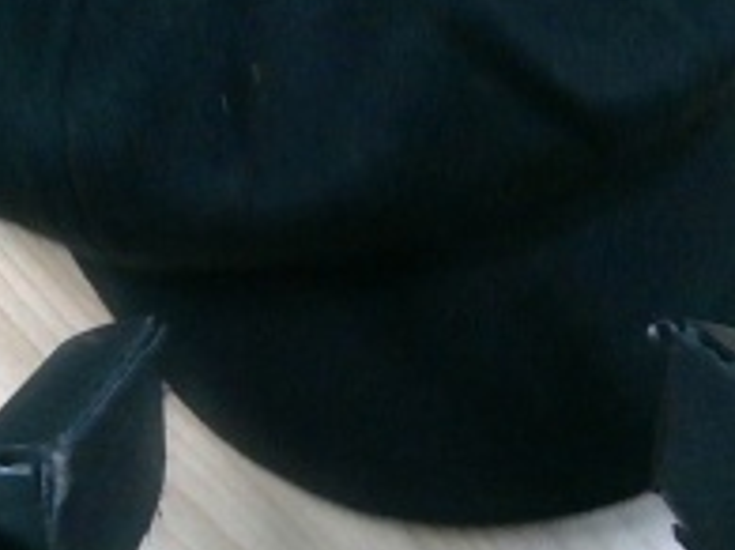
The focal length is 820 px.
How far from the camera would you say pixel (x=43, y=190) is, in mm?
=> 140 millimeters
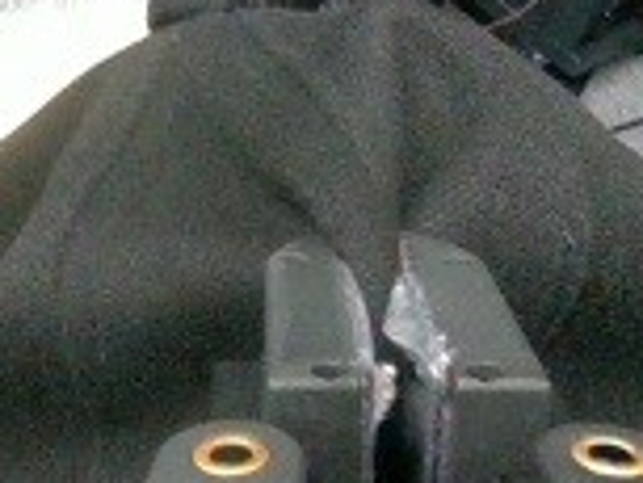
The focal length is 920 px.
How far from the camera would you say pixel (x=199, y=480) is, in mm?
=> 70 millimeters
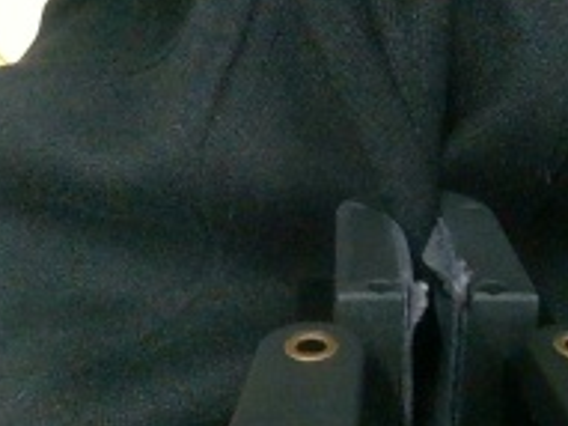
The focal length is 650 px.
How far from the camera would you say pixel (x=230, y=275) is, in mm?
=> 119 millimeters
